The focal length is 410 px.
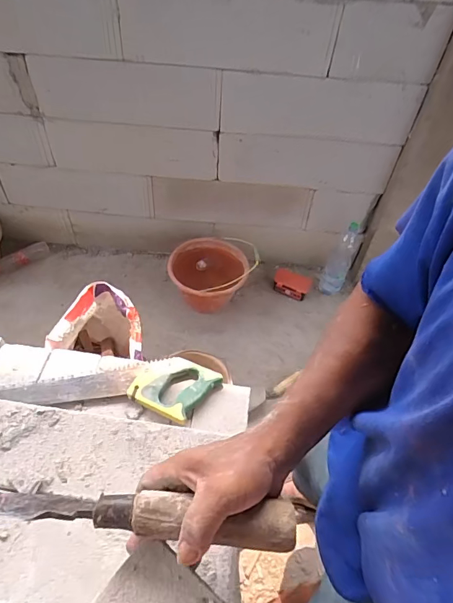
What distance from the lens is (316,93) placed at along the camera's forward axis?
1.166 meters

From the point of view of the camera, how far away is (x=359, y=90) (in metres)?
1.127

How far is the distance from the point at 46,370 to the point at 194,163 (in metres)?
0.908

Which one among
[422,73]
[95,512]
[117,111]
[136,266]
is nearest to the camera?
[95,512]

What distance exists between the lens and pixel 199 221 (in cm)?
164.3

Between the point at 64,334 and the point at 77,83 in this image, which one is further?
the point at 77,83

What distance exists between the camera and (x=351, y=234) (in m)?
1.541

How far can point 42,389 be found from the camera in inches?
29.87

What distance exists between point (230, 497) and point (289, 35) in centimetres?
114.2

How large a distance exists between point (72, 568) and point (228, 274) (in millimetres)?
1258

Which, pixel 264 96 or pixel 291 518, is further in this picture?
pixel 264 96

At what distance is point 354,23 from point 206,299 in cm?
101.2

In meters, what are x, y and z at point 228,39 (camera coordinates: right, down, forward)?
(0.004, -0.699, 1.053)

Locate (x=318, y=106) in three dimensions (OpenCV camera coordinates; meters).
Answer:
(0.270, -0.578, 1.193)

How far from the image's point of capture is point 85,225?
5.500ft

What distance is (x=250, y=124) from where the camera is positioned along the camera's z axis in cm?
125.6

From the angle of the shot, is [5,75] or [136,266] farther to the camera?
[136,266]

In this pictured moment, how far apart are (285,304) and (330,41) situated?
0.930 meters

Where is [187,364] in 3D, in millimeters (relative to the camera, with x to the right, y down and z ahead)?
(-76, 120, 802)

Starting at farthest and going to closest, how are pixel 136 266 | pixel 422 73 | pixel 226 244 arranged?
pixel 136 266
pixel 226 244
pixel 422 73

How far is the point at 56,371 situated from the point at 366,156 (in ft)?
3.657

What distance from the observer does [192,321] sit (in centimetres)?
160.5

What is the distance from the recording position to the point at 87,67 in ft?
3.682
